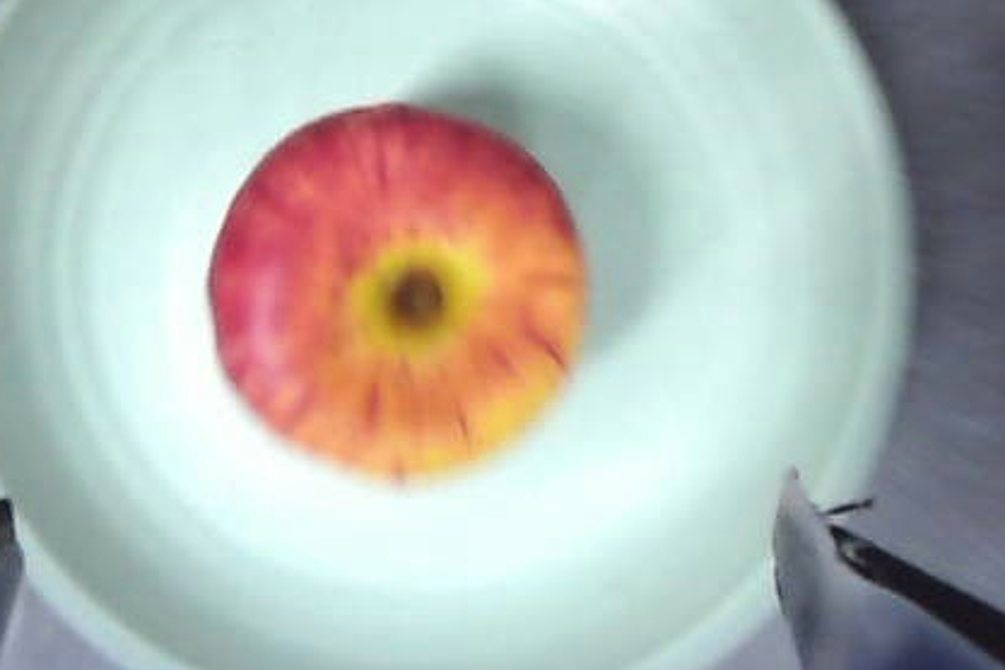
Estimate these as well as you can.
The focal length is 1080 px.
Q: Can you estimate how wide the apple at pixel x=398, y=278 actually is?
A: The breadth of the apple at pixel x=398, y=278 is about 2.5 in.
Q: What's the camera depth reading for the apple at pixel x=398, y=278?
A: The depth of the apple at pixel x=398, y=278 is 7.1 in.
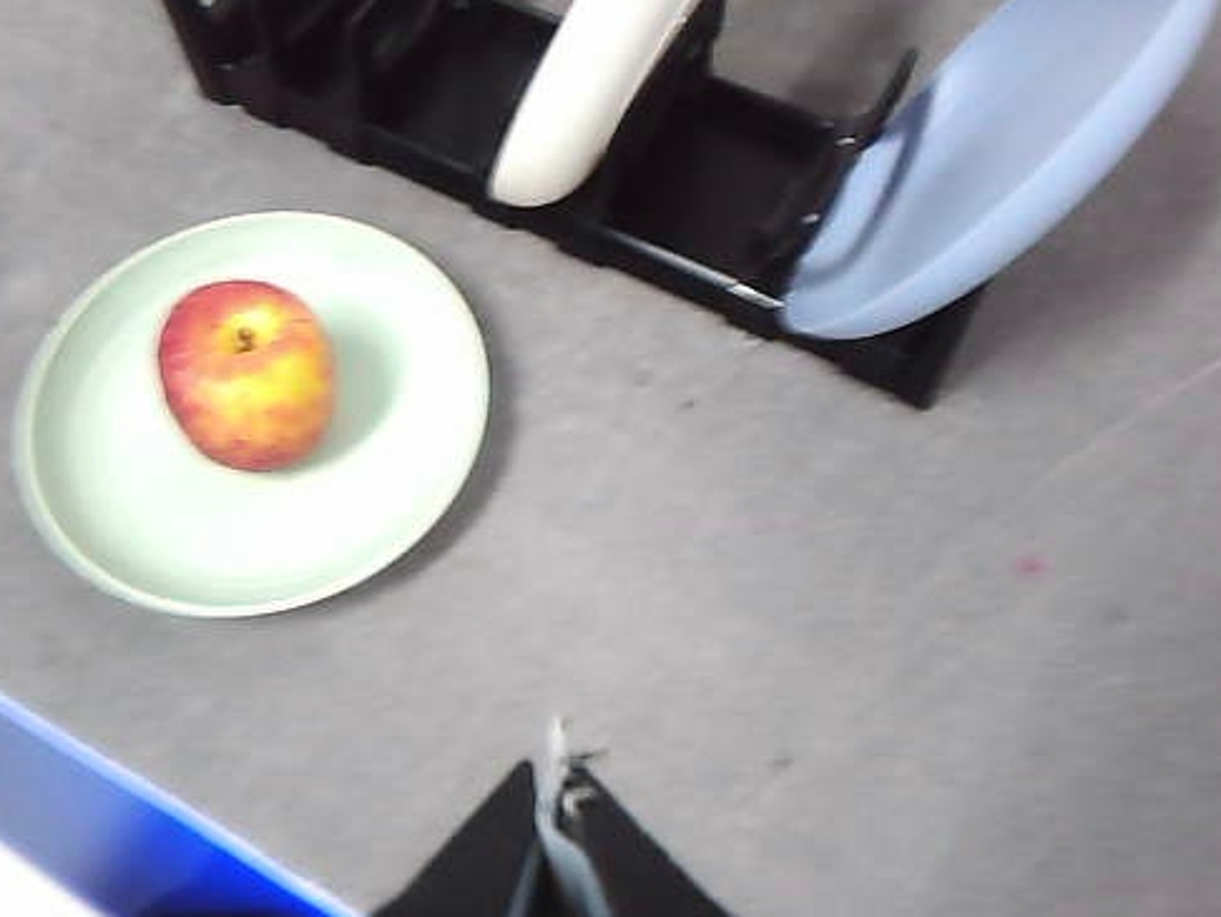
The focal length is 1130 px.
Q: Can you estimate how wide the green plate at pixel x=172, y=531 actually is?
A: The breadth of the green plate at pixel x=172, y=531 is about 7.8 in.
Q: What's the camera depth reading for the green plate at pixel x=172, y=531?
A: The depth of the green plate at pixel x=172, y=531 is 19.0 in.
